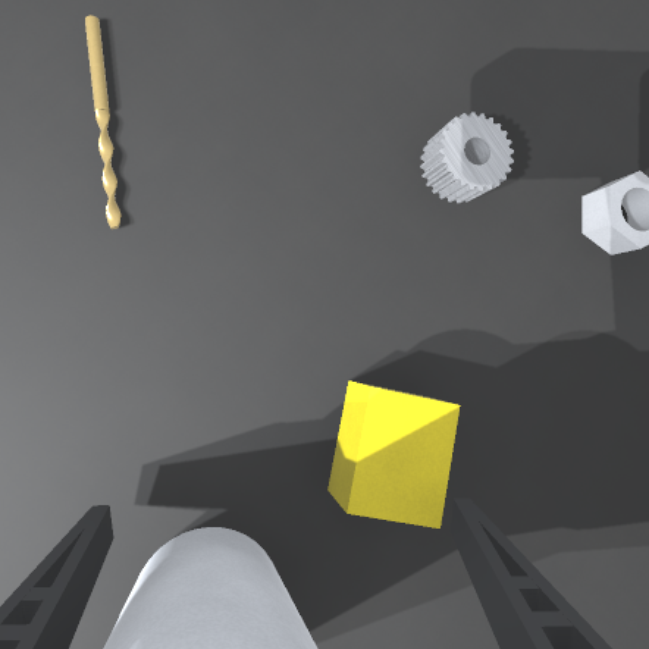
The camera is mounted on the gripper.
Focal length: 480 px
1. Estimate how far from the lens the nut at (x=637, y=207) is.
(A) 26 millimeters
(B) 51 millimeters
(C) 193 millimeters
(D) 99 millimeters
(C) 193 millimeters
2. Estimate how far from the lens the gear at (x=452, y=163) is.
(A) 164 millimeters
(B) 472 millimeters
(C) 278 millimeters
(D) 96 millimeters
(A) 164 millimeters
3. Estimate how far from the lens the block at (x=394, y=455) is.
(A) 702 millimeters
(B) 67 millimeters
(C) 321 millimeters
(D) 147 millimeters
(D) 147 millimeters
4. Estimate how far from the lens pixel (x=530, y=97) is.
(A) 190 millimeters
(B) 289 millimeters
(A) 190 millimeters
